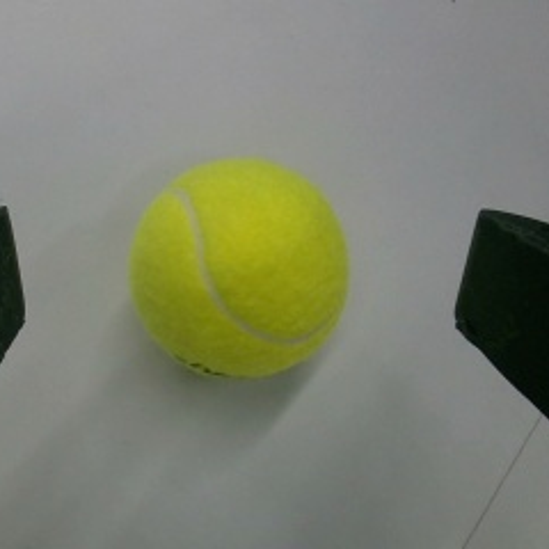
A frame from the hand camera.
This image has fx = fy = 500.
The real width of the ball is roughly 6 centimetres.
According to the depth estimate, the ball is 12 centimetres from the camera.
